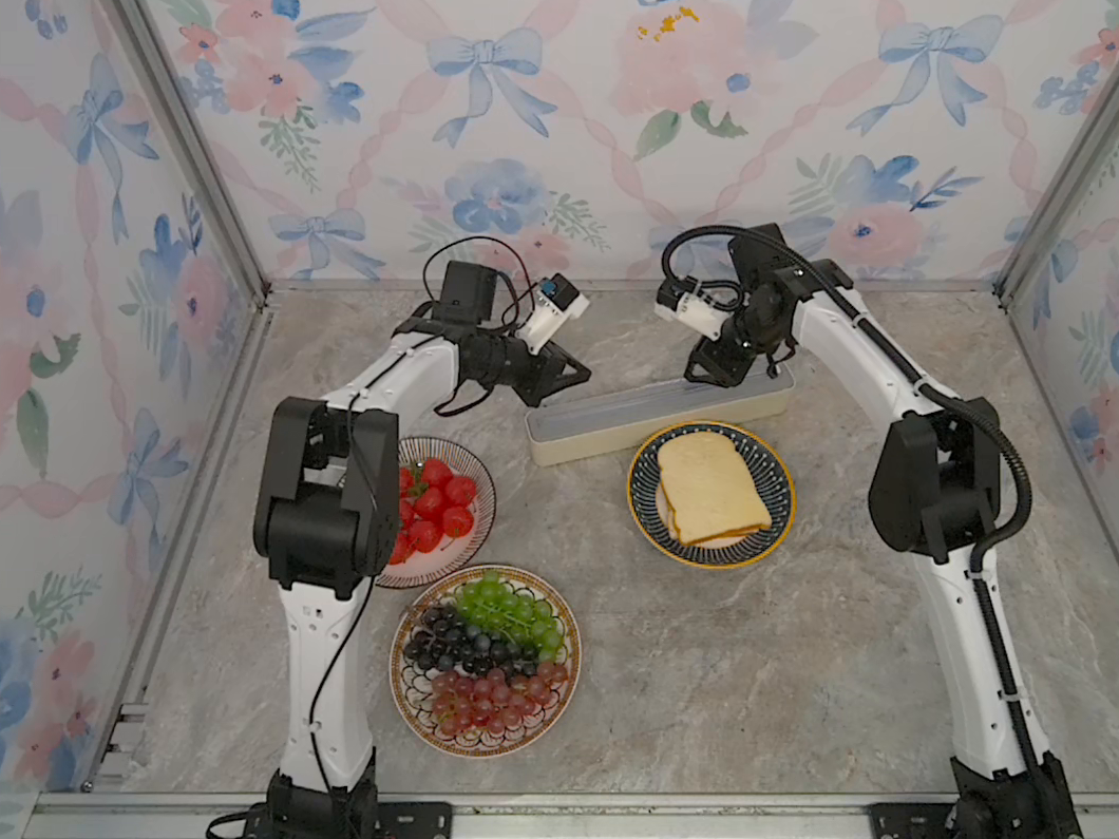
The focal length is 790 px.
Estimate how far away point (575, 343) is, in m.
1.164
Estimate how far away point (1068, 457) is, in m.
1.092
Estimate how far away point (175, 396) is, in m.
1.067
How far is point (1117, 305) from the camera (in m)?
1.034
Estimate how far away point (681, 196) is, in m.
1.149
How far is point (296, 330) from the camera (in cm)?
118.9
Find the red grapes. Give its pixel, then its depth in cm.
(493, 702), 80.6 cm
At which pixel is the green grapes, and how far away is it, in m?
(492, 604), 0.880 m
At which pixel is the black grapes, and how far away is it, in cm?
(441, 641), 84.9 cm
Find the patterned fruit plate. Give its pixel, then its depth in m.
(412, 691), 0.832 m
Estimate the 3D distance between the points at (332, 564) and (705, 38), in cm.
74.5
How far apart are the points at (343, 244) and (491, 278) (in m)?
0.441
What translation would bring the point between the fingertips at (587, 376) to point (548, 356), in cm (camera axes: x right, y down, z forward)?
-4.4, -2.4, -10.1
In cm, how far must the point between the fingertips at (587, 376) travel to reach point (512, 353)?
13.0
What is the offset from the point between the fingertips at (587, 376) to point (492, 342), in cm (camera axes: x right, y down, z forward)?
-10.7, -3.9, -10.4
